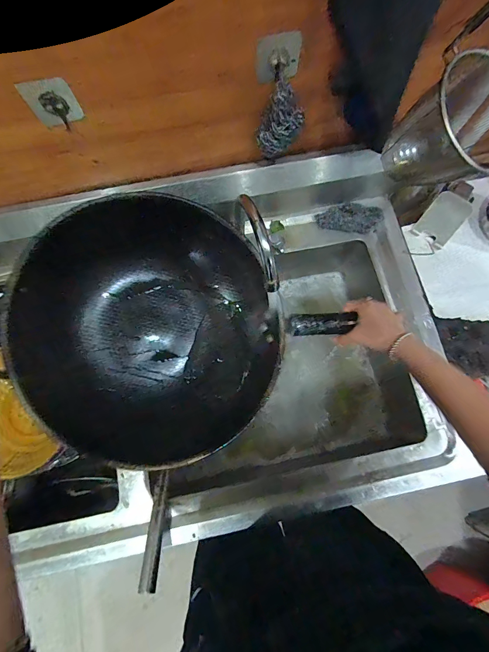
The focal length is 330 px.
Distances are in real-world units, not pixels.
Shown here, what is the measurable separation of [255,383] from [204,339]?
0.361ft

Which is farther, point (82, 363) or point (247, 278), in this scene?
point (247, 278)

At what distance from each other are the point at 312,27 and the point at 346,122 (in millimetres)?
128

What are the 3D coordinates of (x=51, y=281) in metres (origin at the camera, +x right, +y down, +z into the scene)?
(-0.246, -0.057, 0.414)

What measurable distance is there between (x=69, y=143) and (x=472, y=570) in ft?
5.282

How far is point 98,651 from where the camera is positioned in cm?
110.3

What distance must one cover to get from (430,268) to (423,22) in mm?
384

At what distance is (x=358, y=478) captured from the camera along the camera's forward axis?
551mm

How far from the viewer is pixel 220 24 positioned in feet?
1.262

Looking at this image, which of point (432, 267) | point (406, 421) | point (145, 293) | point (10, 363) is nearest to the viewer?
point (10, 363)

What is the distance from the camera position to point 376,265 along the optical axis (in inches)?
25.42

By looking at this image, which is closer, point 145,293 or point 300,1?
point 300,1

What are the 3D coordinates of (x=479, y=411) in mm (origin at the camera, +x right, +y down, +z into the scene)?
(274, 100, 381)

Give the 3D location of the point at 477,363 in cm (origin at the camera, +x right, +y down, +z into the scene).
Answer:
(42.1, 6.8, 58.8)

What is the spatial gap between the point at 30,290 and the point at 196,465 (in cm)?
47.4

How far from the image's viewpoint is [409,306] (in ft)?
2.034

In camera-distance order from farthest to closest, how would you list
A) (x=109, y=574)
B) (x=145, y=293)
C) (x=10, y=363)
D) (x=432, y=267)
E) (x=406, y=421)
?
(x=109, y=574)
(x=406, y=421)
(x=432, y=267)
(x=145, y=293)
(x=10, y=363)

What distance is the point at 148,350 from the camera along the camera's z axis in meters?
0.495

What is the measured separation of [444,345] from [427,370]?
22.2 centimetres

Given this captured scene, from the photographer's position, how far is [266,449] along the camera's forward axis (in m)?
0.722

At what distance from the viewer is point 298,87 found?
1.452ft

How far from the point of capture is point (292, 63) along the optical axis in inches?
16.39

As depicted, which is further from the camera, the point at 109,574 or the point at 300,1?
the point at 109,574
